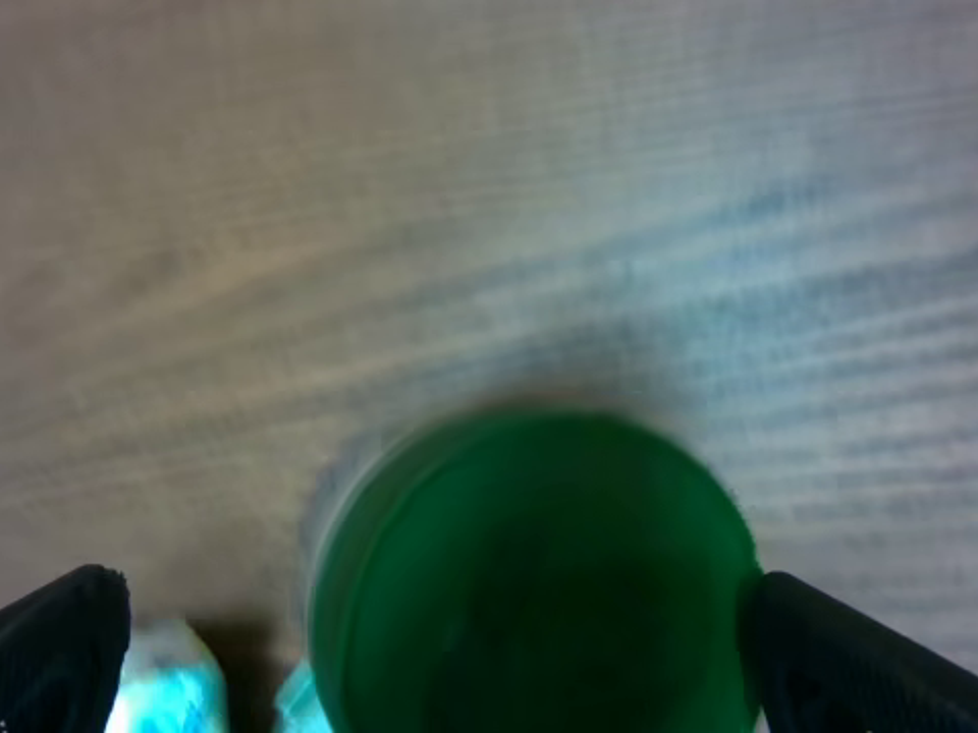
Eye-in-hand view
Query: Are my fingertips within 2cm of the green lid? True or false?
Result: true
